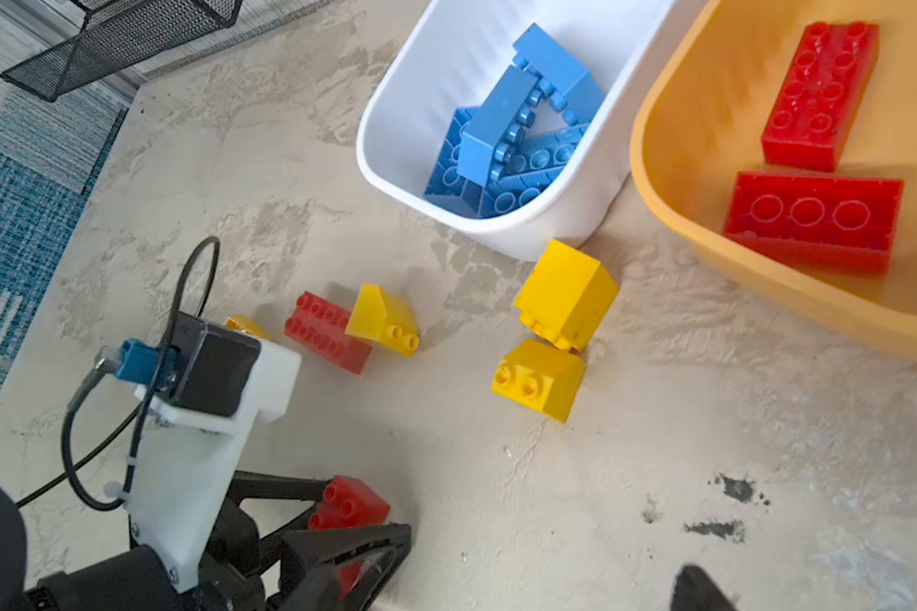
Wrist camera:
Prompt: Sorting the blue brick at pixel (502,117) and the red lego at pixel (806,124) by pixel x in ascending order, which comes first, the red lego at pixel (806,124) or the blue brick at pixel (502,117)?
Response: the blue brick

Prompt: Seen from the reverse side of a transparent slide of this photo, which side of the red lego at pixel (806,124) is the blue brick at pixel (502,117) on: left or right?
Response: right

